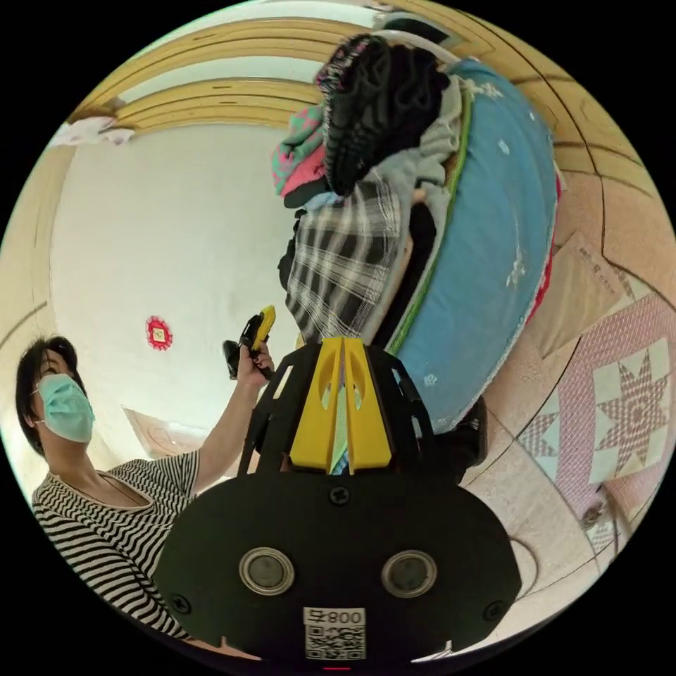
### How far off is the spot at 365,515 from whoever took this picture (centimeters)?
4.0cm

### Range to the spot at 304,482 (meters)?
0.048m

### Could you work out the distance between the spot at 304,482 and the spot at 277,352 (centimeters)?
133.0cm

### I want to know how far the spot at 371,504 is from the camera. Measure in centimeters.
4.3cm

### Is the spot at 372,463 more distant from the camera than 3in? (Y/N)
N

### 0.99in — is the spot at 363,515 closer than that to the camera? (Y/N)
N

